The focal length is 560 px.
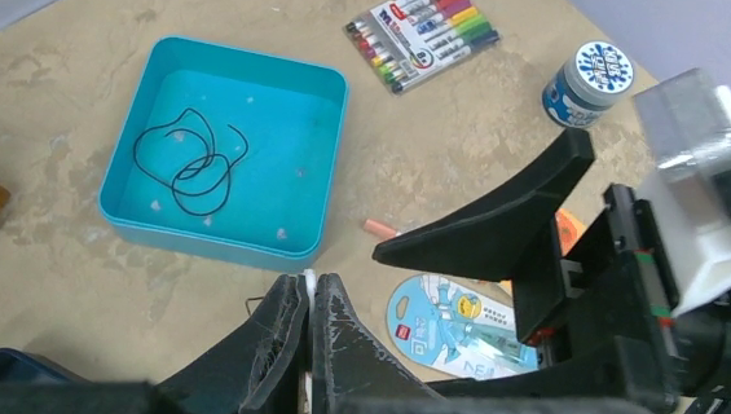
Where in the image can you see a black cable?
(193, 152)

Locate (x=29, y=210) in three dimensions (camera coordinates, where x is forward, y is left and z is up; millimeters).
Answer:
(480, 300, -3)

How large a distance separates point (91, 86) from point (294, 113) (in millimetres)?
201

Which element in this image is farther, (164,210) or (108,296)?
(164,210)

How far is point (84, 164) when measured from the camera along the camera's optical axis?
1.646 feet

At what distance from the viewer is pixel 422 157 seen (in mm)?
558

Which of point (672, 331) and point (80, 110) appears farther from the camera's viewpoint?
point (80, 110)

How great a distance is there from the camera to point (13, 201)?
480 millimetres

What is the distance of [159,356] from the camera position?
45.8cm

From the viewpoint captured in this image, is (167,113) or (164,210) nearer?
(164,210)

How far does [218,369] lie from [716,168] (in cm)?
15.8

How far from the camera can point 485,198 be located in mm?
281

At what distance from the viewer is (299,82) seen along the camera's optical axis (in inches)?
21.17

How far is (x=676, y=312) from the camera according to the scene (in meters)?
0.204

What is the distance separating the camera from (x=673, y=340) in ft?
0.631

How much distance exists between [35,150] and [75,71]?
0.295ft

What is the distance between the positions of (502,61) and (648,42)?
0.186 metres

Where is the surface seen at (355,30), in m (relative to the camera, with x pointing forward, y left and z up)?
(0.589, 0.012, 0.188)
